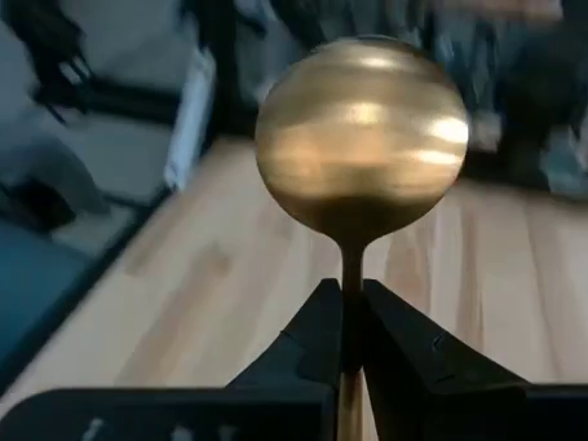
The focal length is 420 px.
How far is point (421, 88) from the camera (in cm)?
8.4
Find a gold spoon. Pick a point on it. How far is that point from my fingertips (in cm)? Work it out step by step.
Where the fingertips would meet: pixel (359, 301), depth ~ 10.9 cm
Gold spoon: pixel (362, 131), depth ~ 8.0 cm
Forward = object depth - fingertip depth = 8.0 - 10.9 = -2.9 cm
Right of the fingertips ~ -0.2 cm
Down from the fingertips ~ -3.7 cm
Straight-line distance = sqrt(forward**2 + right**2 + down**2) = sqrt((-2.9)**2 + (-0.2)**2 + (-3.7)**2) = 4.7 cm
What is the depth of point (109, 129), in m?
0.540
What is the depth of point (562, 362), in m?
0.321
